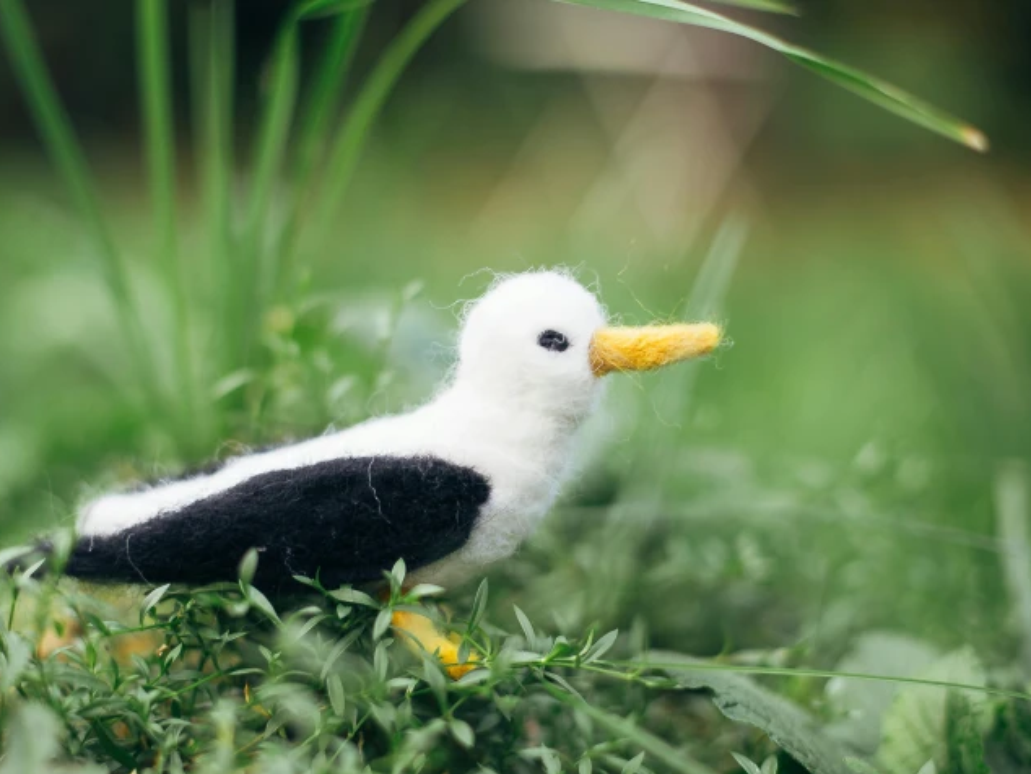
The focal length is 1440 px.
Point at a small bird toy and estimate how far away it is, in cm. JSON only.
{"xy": [397, 467], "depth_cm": 20.2}
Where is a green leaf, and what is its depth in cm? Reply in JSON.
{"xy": [773, 721], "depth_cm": 20.9}
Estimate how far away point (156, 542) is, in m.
0.199
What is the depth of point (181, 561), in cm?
20.1
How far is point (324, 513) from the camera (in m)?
0.199
